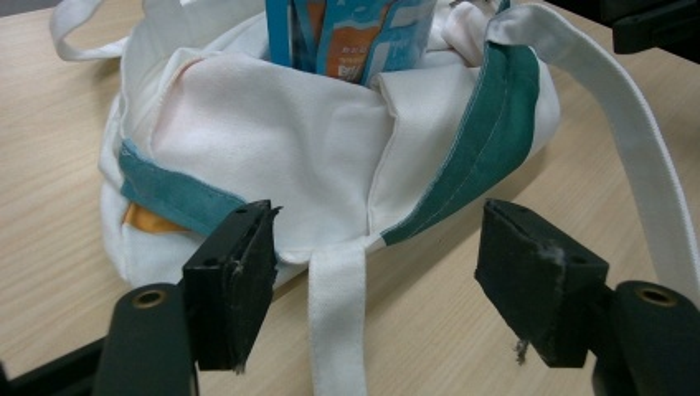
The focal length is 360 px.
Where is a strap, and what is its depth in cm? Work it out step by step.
Position in the image: (344, 324)
Edge pixels: (309, 319), (364, 319)
Apparent span = 364 - 309 = 55 px
Actual span ≈ 2.5 cm
Distance from the camera = focal length × actual span / apparent span = 360 × 2.5 / 55 = 16.4 cm
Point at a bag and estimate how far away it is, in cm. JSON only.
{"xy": [236, 131], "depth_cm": 19.3}
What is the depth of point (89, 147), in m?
0.239
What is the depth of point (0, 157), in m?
0.226
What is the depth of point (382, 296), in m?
0.189
